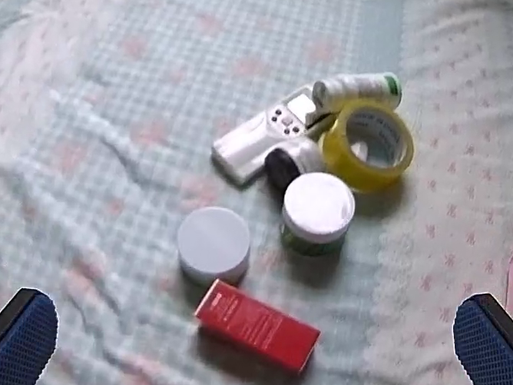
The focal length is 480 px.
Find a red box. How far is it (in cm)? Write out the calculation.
Location: (258, 326)
Edges: (201, 300), (310, 356)
Size in pixels = sqrt((310 - 201)^2 + (356 - 300)^2) = 123 px
Real size: about 10.7 cm
Depth = focal length * real size / size in pixels = 480 * 10.7 / 123 = 41.8 cm
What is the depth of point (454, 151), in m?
0.557
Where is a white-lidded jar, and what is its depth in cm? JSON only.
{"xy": [214, 240], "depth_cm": 45.0}
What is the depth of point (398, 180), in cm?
53.2
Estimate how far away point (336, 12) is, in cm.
70.1
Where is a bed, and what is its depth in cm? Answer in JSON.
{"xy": [26, 121], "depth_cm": 56.1}
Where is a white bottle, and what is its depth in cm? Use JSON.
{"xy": [358, 87], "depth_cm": 54.5}
